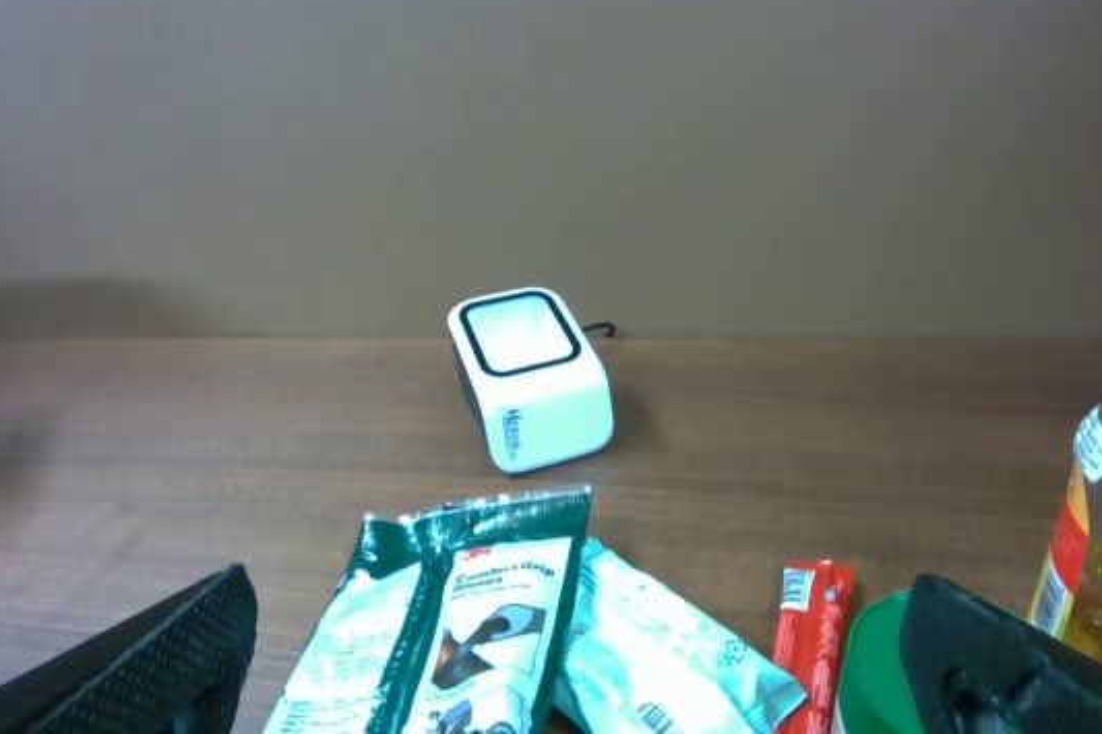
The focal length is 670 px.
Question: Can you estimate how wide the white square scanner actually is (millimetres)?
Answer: approx. 92 mm

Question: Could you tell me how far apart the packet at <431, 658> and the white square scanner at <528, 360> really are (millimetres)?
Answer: approx. 214 mm

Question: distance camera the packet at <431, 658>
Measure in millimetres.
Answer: approx. 285 mm

